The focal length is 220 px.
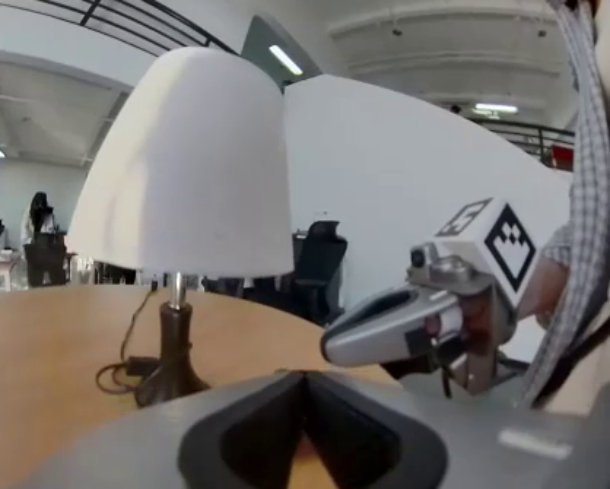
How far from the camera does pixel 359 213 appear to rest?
8.484 feet

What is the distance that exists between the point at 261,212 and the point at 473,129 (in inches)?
114.75

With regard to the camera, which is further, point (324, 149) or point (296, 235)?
point (324, 149)

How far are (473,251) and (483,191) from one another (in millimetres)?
2556

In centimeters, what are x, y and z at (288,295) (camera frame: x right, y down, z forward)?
(-14.2, 43.9, 184.3)

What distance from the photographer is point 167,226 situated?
9.3cm

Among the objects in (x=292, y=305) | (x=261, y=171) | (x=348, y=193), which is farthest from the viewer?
(x=348, y=193)

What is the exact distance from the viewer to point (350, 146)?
2.674 metres

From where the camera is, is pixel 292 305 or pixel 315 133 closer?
pixel 292 305

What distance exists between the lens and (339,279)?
2.235 m

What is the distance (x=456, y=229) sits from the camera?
0.586 feet

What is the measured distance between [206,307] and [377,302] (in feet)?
1.661

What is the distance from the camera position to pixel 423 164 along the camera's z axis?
224.7 cm

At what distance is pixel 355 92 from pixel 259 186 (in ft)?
10.872

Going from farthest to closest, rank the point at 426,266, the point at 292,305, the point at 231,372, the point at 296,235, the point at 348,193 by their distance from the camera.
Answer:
the point at 348,193 → the point at 296,235 → the point at 292,305 → the point at 231,372 → the point at 426,266

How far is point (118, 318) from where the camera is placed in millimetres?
365

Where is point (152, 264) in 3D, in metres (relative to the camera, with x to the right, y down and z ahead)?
(-0.070, 0.008, 0.088)

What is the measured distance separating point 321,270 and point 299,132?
233.1cm

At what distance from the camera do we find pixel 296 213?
3.020 metres

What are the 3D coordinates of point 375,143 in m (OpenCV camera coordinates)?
(0.854, -1.224, 2.519)

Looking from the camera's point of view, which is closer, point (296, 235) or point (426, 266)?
point (426, 266)

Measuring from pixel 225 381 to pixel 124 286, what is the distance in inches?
21.62

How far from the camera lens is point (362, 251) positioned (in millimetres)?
2547
